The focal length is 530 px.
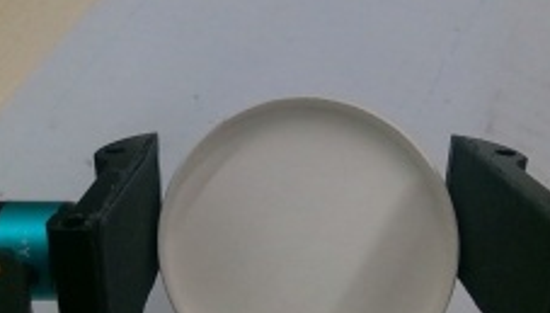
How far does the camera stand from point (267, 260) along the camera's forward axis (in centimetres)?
8.5

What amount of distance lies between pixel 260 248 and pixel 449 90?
258 mm

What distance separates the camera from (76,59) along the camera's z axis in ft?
1.022

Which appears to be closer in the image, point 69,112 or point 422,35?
point 69,112

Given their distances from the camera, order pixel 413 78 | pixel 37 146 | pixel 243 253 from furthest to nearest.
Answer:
pixel 413 78, pixel 37 146, pixel 243 253

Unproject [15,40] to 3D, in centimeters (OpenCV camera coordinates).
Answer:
(-16.7, -7.5, 33.3)

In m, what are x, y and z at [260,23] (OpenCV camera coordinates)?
(-0.009, -0.082, 0.325)

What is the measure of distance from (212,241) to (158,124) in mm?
224

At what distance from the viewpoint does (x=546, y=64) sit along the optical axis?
1.061ft

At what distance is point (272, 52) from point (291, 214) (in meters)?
0.243

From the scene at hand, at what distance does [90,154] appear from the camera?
11.51 inches

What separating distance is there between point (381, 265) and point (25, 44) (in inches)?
12.42

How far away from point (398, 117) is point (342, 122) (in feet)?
0.745

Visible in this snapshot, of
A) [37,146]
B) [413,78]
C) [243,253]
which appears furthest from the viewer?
[413,78]

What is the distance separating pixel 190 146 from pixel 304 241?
0.217m

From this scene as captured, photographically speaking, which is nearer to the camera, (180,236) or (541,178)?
(180,236)

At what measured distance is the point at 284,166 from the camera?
0.288 ft

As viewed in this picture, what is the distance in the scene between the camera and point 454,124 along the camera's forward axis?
0.307 metres

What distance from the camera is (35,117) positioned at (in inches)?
11.75

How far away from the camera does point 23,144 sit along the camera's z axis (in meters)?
0.292

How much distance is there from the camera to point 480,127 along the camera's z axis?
30.7cm

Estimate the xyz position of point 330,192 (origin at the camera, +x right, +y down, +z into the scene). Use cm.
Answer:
(0.9, 0.6, 8.8)

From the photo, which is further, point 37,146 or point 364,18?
point 364,18
